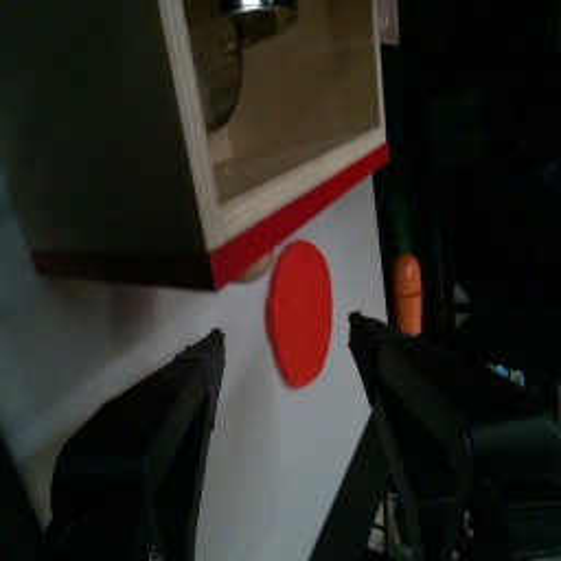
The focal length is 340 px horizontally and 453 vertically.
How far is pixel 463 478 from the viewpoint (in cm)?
7.5

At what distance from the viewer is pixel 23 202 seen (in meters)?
0.105

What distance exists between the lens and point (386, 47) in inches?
15.30

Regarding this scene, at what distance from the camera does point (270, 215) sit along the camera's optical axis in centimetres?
8.0

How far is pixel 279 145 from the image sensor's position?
5.63 inches

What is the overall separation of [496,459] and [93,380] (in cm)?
12.9

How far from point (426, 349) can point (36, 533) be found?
0.439 ft

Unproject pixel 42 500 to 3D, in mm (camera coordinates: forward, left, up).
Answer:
(113, 80, -54)

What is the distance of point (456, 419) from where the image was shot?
7.5 cm

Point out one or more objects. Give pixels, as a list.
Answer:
- pale wooden box (110, 134)
- metal cutter (261, 12)

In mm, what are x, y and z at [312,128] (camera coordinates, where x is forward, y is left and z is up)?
(134, -12, 46)

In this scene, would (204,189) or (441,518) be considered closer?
(204,189)

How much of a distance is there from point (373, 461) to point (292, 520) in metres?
0.146

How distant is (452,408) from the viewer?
76 millimetres

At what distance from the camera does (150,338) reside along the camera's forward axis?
146mm

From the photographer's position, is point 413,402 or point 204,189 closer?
point 204,189

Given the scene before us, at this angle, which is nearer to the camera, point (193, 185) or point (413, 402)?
point (193, 185)

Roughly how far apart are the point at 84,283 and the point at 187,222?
0.079 m
